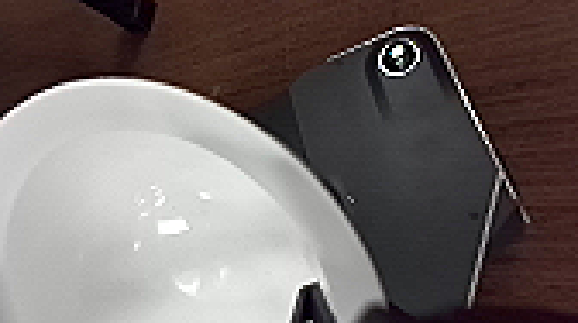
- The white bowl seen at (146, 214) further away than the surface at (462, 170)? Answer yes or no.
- no
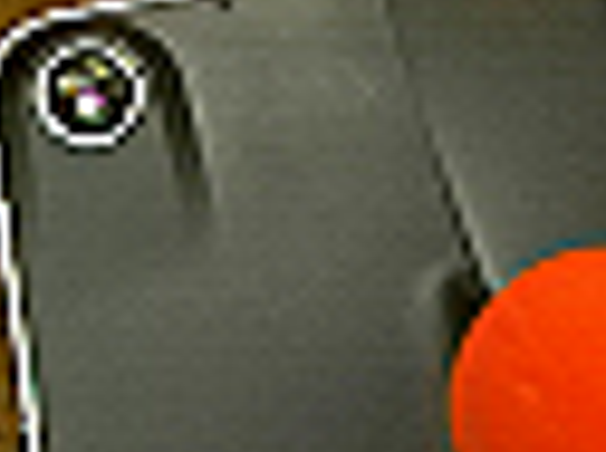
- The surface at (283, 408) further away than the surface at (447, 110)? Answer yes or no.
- no
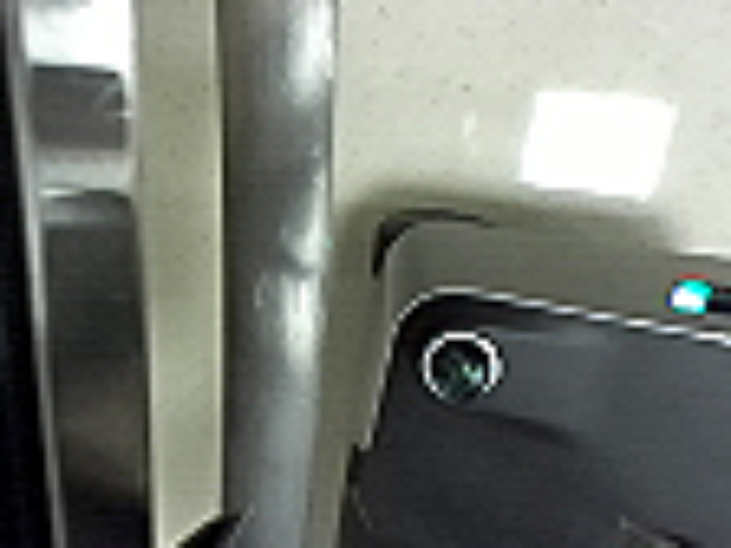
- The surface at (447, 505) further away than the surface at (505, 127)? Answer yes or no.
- no
